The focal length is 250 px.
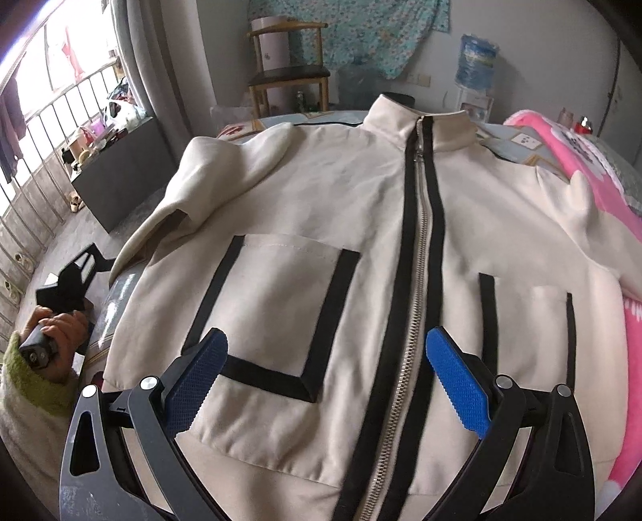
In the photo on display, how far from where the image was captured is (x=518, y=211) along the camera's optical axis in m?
0.220

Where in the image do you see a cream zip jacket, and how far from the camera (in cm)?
(361, 224), 21.8 cm

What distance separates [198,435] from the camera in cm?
11.1

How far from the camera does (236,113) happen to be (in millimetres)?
1209

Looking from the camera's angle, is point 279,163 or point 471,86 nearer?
point 279,163

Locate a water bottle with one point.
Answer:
(477, 64)

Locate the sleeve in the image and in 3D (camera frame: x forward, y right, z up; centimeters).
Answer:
(188, 200), at (19.6, -12.8, 5.8)

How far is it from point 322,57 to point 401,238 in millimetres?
1583

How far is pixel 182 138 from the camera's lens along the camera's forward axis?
1.054 m

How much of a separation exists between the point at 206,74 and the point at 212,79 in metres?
0.055

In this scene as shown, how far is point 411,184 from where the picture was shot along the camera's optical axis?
24.9cm

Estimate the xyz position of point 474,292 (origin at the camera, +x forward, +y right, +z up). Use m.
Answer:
(0.171, 0.117, -0.024)

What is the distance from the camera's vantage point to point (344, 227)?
8.49 inches

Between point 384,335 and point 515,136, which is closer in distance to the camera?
point 384,335

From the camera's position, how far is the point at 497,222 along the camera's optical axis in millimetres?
214

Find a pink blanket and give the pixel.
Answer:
[581, 160]

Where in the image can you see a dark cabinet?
[120, 172]

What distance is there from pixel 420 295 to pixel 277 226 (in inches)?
5.34

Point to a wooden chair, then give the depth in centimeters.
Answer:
(289,76), 90.1 centimeters

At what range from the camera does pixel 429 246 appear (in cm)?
20.2

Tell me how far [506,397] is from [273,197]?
24.7 cm

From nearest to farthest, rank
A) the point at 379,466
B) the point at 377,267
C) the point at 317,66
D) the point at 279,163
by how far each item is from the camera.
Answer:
1. the point at 379,466
2. the point at 377,267
3. the point at 279,163
4. the point at 317,66

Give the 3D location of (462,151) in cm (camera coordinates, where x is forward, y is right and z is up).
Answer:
(29.7, 19.9, 16.4)
